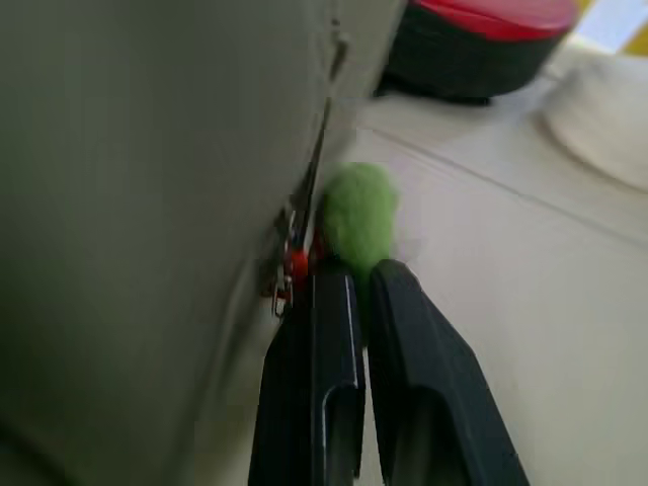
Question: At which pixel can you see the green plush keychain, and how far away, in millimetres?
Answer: (356, 217), 88mm

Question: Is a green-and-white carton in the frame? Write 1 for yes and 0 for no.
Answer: 0

